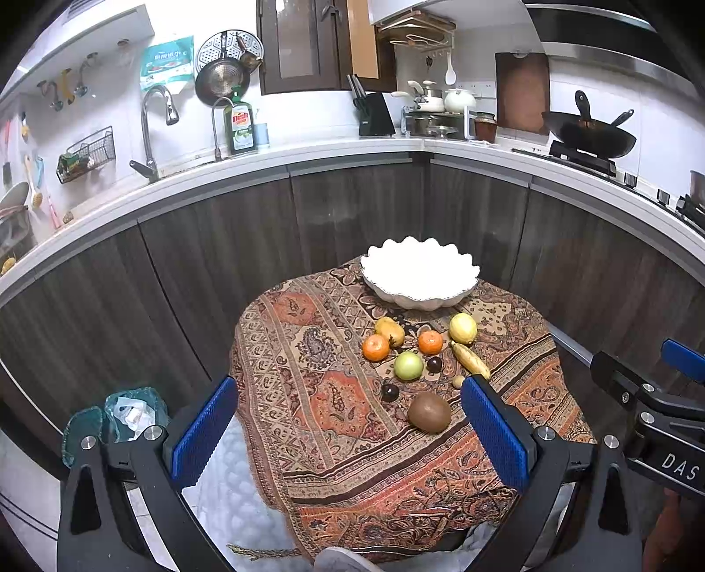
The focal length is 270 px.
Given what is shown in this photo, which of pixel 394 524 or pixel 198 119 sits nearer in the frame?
pixel 394 524

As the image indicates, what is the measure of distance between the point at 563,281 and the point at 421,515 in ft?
1.90

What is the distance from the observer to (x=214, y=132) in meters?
0.80

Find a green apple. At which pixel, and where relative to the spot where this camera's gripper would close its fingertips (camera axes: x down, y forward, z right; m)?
(408, 365), offset (0.071, 0.285, 0.094)

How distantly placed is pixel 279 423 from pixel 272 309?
30.7cm

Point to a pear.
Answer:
[390, 330]

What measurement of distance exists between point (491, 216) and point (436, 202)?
0.705 ft

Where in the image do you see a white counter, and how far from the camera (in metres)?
[308, 154], 0.594 metres

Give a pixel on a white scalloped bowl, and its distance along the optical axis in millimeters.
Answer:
[419, 273], 692 millimeters

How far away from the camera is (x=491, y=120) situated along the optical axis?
855 mm

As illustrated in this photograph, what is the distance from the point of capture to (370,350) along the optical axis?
0.46 m

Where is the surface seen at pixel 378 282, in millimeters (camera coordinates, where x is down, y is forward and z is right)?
(-40, 654, 70)

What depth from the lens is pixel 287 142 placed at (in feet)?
3.40

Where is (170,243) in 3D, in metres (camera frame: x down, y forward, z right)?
(-0.136, 0.549, -0.436)

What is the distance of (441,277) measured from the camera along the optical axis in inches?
26.36

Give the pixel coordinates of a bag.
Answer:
[118, 417]

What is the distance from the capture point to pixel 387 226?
849 mm

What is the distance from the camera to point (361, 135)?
1.15 meters

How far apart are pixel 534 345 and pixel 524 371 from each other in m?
0.09

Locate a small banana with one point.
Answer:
(470, 360)

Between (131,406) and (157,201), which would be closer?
(157,201)

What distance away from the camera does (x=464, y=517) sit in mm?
232

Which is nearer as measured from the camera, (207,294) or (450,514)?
(450,514)
